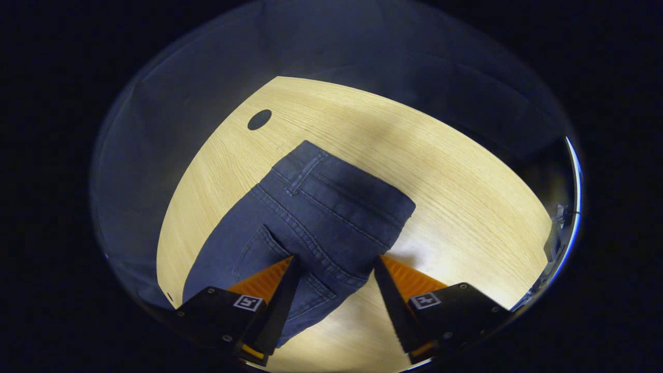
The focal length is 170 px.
Can you tell how far the light wooden tabletop near (456, 176) is from the camera? Report lengths in centimetres. Number only.
15.7
Kindly provide the distance between the light wooden tabletop near (456, 176) and the surface at (415, 171). Report lengths in centimetres. Number only.
5.5
Okay, the surface at (371, 165) versus the surface at (271, 292): which one's closer to the camera?
surface at (271, 292)
Please compare the surface at (434, 236) and the surface at (359, 75) and say which is nearer to the camera.
surface at (434, 236)
For this image, determine the depth of the dark blue denim jeans near (316, 217). Report lengths in centimetres. Number only.
17.2
How far is the surface at (274, 218) from the surface at (271, 292)? Report lengths in centimetres. Number only.
11.5
